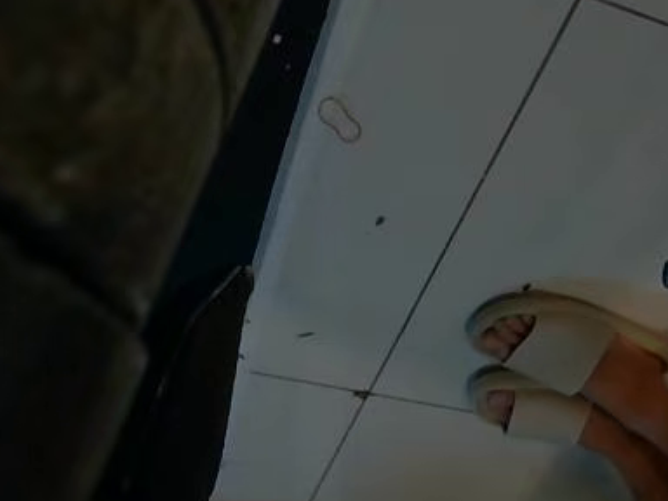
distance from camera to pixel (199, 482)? 96 mm.
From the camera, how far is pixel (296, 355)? 824 mm.
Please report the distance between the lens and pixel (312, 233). 713 mm.
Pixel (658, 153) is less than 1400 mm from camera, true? Yep.
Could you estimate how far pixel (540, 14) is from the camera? 542 mm.
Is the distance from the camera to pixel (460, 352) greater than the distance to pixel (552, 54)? Yep.
